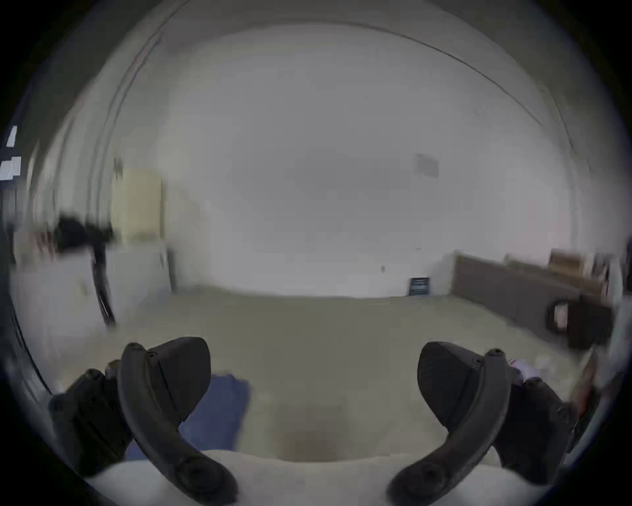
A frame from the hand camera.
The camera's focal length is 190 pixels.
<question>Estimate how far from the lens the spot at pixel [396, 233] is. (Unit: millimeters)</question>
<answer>1187 millimetres</answer>
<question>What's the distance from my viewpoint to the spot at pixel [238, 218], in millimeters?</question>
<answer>1186 millimetres</answer>
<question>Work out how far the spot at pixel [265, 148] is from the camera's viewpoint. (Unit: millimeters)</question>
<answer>1121 millimetres</answer>
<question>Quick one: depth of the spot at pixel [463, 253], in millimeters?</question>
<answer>1191 millimetres</answer>
